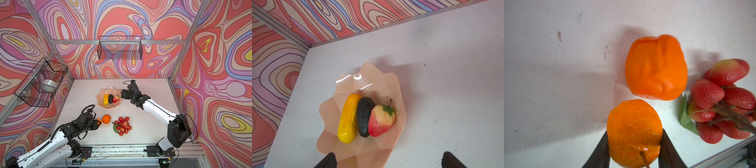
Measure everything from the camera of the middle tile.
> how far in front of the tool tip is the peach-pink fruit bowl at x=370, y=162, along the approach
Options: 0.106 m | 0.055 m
0.106 m
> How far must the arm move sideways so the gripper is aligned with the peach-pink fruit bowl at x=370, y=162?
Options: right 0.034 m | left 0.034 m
left 0.034 m
